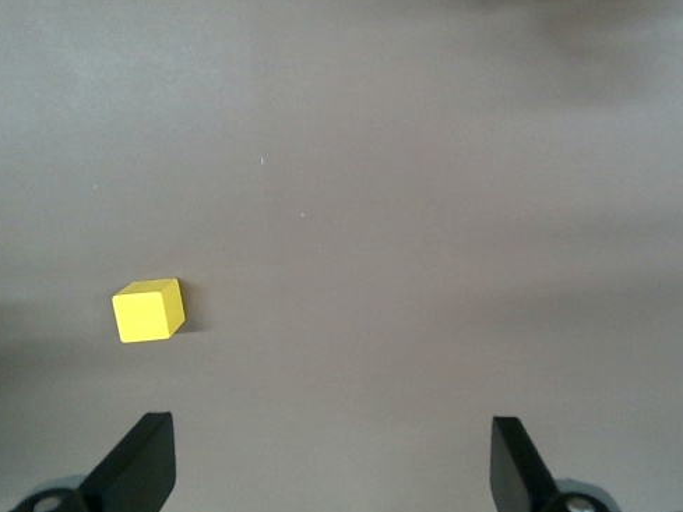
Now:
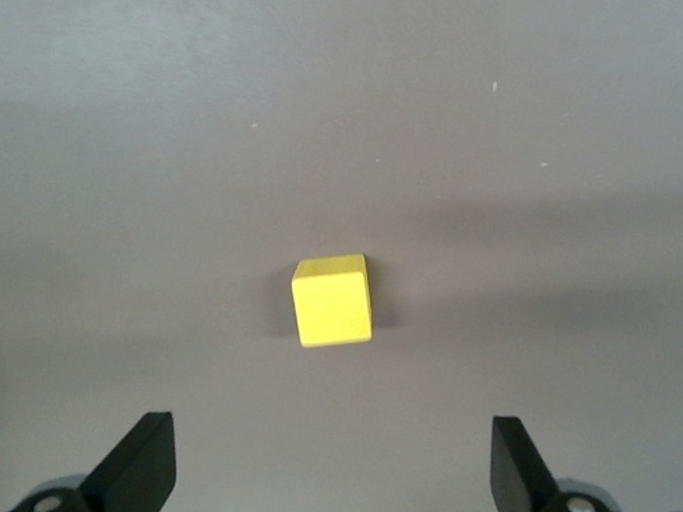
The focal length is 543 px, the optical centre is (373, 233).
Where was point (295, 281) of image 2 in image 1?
[115, 296]
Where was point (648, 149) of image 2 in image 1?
[376, 204]
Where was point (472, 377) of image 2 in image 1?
[264, 367]
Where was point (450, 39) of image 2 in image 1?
[228, 128]
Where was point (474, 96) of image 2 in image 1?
[248, 167]
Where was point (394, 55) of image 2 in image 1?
[190, 139]
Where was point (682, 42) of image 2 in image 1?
[392, 130]
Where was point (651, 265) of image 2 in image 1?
[386, 287]
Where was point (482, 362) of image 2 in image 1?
[270, 356]
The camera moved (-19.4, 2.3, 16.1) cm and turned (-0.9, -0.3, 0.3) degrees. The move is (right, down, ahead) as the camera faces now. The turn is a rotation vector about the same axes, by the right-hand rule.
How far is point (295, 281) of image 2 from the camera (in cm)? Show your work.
In image 1: (115, 296)
Lens distortion: small
Corrected for the turn = (115, 296) rotated by (0.9, 0.3, -0.3) degrees = (119, 289)
Disparity in x = 119 - 295 = -176 px
Pixels from centre = 119 - 373 = -254 px
Depth = (focal length · move right - pixels from centre · move ahead) / disparity = (543 · (-19.4) - (-254) · 16.1) / (-176) = (-10534.2 - (-4089.4)) / (-176) = -6444.8 / (-176) = 36.6 cm
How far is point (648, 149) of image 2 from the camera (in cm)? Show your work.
In image 1: (376, 204)
Lens distortion: small
Corrected for the turn = (376, 204) rotated by (0.9, 0.3, -0.3) degrees = (379, 195)
Disparity in x = 379 - 648 = -269 px
Pixels from centre = 379 - 373 = 6 px
Depth = (focal length · move right - pixels from centre · move ahead) / disparity = (543 · (-19.4) - 6 · 16.1) / (-269) = (-10534.2 - 96.6) / (-269) = -10630.8 / (-269) = 39.5 cm
